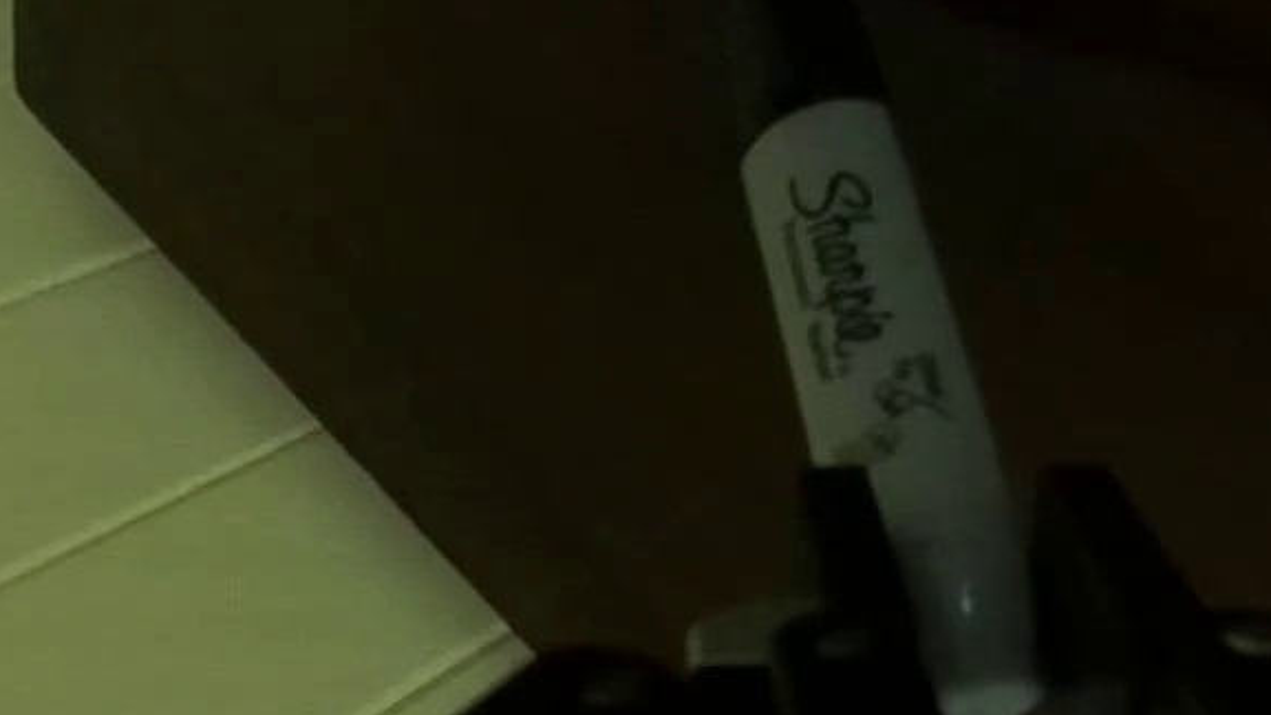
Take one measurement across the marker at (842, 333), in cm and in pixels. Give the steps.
Real size ≈ 2.0 cm
Opposite edges: (785, 352), (949, 300)
Size in pixels = √((949 − 785)² + (352 − 300)²) = 172 px
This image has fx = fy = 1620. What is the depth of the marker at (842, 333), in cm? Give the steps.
Distance from the camera = focal length × real size ÷ size in pixels = 1620 × 2.0 ÷ 172 = 18.8 cm
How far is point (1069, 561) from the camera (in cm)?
15.4
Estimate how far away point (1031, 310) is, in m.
0.261
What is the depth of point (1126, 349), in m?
0.250
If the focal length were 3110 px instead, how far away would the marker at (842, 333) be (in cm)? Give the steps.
Distance from the camera = focal length × real size ÷ size in pixels = 3110 × 2.0 ÷ 172 = 36.2 cm
